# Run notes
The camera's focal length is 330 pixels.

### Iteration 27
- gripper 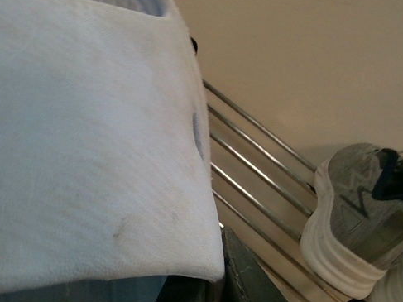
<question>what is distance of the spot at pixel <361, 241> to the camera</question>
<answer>~262 millimetres</answer>
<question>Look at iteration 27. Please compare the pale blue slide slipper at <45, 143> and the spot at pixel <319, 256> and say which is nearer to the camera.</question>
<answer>the pale blue slide slipper at <45, 143></answer>

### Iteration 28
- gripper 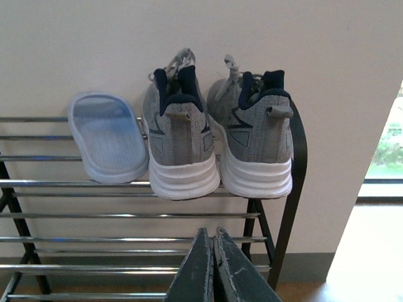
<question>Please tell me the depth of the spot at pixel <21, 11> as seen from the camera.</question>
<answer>~450 millimetres</answer>
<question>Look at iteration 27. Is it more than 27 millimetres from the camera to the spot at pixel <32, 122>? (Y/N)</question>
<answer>Y</answer>
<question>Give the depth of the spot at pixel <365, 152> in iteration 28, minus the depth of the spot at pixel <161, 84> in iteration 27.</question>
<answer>525 millimetres</answer>
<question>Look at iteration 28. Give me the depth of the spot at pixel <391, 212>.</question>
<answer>~1127 millimetres</answer>
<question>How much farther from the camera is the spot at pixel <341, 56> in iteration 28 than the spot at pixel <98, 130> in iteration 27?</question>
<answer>452 millimetres</answer>
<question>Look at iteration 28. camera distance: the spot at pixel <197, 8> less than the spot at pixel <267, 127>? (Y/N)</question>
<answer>N</answer>
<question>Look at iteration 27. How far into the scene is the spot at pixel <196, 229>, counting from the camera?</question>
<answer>~73 millimetres</answer>
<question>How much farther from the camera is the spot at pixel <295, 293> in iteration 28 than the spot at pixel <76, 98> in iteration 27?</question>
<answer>778 millimetres</answer>
